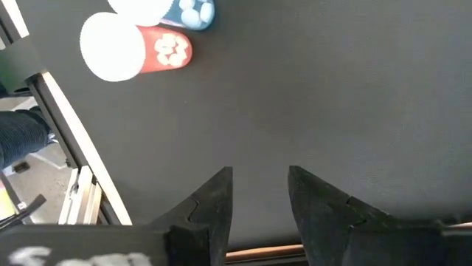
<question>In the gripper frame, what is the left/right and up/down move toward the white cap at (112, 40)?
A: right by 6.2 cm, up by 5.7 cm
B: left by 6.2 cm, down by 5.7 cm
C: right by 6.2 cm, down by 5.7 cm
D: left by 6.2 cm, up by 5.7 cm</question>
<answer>D</answer>
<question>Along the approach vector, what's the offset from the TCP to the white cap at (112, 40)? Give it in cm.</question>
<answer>0.9 cm</answer>
